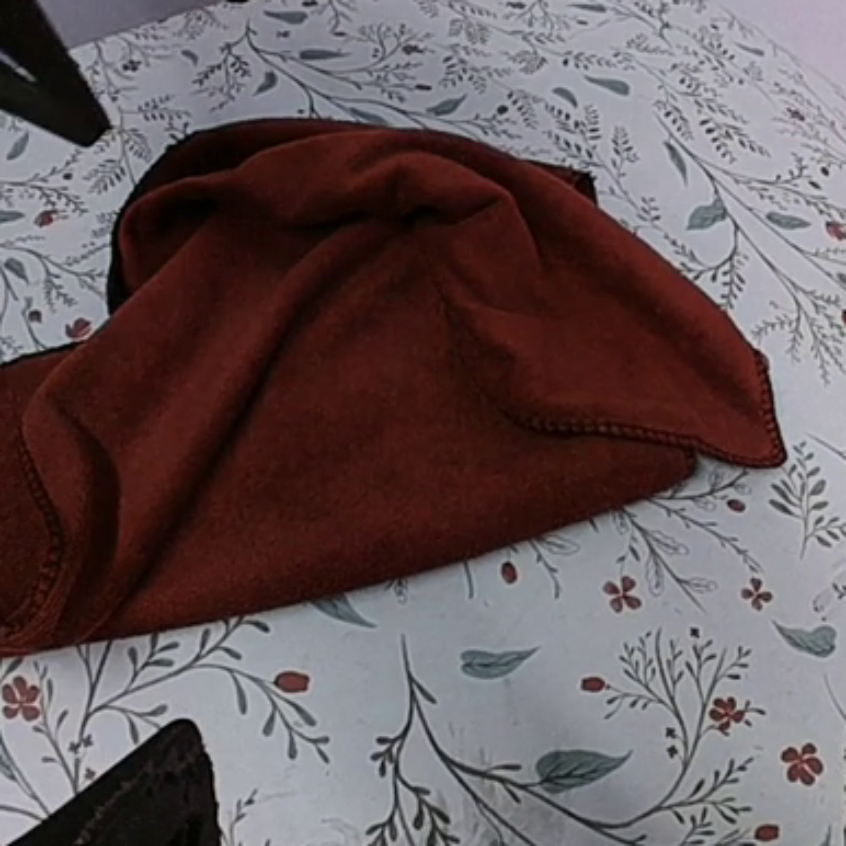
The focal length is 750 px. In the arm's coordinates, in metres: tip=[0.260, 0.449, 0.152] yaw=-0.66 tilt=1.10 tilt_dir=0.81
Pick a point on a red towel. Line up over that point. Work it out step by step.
Red towel: at (384, 356)
Where the gripper would land: (454, 824)
Error right in the image ≈ -0.032 m
Error up in the image ≈ 0.170 m
Image right, in the arm's axes = (cos(yaw), sin(yaw)) = (cos(-0.66), sin(-0.66)) = (0.790, -0.613)
Image up, in the arm's axes = (-sin(yaw), cos(yaw)) = (0.613, 0.790)
Move = error right × image right + error up × image up = -0.032 × (0.790, -0.613) + 0.170 × (0.613, 0.790) = (0.079, 0.154) m
New position = tip + move = (0.260, 0.449) + (0.079, 0.154) = (0.339, 0.603) m
Distance to move = √(0.079² + 0.154²) = 0.173 m
Lined up to begin with (within 0.02 m)? 0.173 ≥ 0.02, so no
